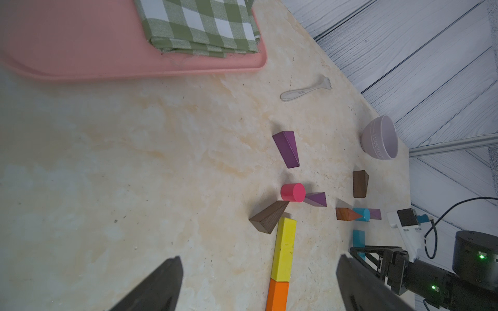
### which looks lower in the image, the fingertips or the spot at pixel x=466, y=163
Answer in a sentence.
In the image, the fingertips appear lower than the spot at pixel x=466, y=163.

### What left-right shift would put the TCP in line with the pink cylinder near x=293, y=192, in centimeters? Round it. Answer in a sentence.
Lining my fingers up with the pink cylinder near x=293, y=192 takes a sideways move of 6 cm right.

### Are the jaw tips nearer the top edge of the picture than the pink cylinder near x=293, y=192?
No.

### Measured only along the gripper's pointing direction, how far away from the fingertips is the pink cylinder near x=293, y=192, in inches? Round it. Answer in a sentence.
The approach-axis offset between the TCP and the pink cylinder near x=293, y=192 is 7 in.

